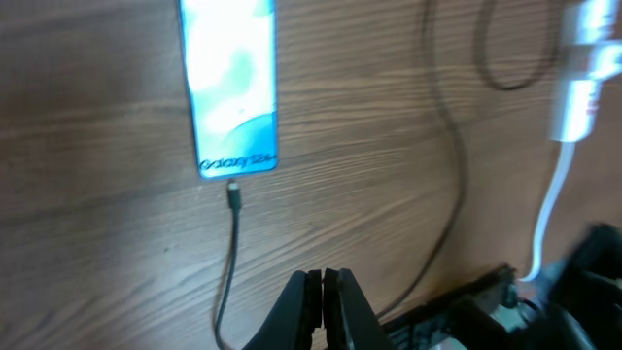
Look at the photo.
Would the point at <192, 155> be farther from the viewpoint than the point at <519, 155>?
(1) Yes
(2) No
(2)
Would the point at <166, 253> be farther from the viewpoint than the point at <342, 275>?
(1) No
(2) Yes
(2)
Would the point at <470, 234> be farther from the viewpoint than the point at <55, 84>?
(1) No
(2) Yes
(2)
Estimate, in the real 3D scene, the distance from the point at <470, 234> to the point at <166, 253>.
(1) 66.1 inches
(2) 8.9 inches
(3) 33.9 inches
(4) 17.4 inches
(4)
